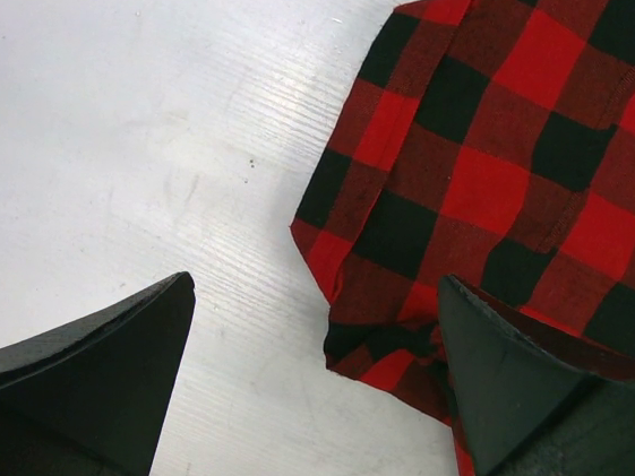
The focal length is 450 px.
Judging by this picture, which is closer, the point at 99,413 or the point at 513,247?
the point at 99,413

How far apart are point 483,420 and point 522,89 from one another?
0.640 feet

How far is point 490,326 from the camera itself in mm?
99

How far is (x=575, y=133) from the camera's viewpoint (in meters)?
0.240

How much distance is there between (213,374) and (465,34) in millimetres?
243

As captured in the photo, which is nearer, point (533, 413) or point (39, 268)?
point (533, 413)

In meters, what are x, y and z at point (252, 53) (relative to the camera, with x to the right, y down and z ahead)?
(-0.037, -0.105, 0.253)

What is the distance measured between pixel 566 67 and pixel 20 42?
0.312 meters

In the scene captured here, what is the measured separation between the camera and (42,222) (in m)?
0.273

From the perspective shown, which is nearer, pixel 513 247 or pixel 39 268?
pixel 513 247

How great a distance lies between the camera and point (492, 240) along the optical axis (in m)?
0.239

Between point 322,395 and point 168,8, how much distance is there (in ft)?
0.806

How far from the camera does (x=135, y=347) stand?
0.349ft

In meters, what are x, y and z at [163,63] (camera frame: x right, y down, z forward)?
(-0.089, -0.101, 0.257)

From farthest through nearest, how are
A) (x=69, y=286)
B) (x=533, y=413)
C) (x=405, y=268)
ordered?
(x=69, y=286), (x=405, y=268), (x=533, y=413)

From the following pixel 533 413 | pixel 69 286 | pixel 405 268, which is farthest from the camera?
pixel 69 286

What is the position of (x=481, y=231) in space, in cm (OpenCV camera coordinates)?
(8.9, -0.4, 23.8)

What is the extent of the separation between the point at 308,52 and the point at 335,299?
13.9 cm

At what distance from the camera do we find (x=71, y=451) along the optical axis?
0.269ft

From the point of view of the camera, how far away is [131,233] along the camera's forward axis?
0.887 feet

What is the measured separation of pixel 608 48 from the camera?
0.234 meters

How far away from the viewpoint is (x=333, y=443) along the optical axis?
278 mm

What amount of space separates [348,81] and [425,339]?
0.149 metres
